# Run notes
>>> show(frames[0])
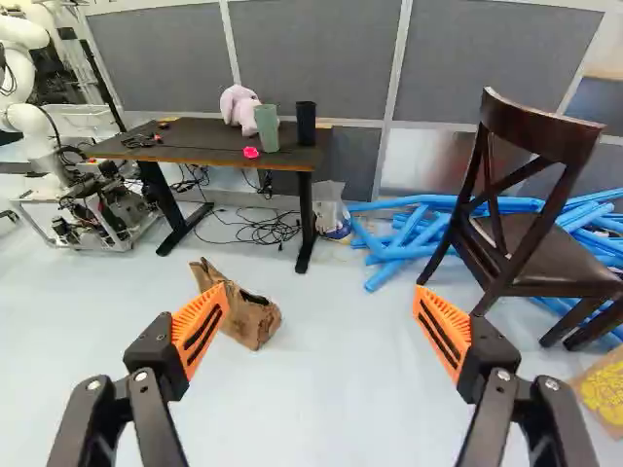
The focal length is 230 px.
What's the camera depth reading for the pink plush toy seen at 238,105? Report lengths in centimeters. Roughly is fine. approximately 115 centimeters
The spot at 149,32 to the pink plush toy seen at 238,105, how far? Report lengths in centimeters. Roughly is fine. approximately 67 centimeters
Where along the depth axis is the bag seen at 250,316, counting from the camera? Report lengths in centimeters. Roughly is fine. approximately 90 centimeters
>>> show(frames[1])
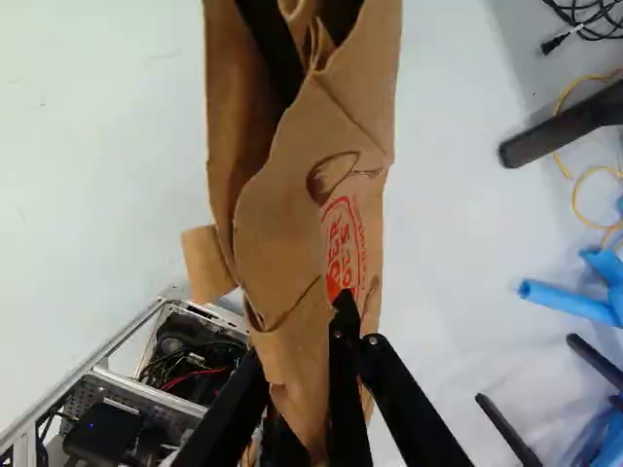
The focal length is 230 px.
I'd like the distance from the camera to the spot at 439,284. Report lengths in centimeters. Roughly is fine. approximately 67 centimeters
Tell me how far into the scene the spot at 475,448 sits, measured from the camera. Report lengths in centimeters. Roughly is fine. approximately 90 centimeters
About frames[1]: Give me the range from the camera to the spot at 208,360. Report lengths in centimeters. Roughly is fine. approximately 57 centimeters
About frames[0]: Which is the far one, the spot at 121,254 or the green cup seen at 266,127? the spot at 121,254
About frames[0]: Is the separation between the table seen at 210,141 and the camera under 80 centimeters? no
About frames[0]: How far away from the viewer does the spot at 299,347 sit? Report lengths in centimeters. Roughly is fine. approximately 101 centimeters
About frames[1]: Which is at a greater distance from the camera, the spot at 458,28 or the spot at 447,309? the spot at 447,309
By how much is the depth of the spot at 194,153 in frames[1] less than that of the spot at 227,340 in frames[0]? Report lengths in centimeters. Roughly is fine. 48 centimeters
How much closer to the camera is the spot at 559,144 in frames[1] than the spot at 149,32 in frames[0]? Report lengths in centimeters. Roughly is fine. 67 centimeters
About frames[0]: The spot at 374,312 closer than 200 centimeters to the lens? yes
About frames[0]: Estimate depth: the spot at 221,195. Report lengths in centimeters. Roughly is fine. approximately 184 centimeters
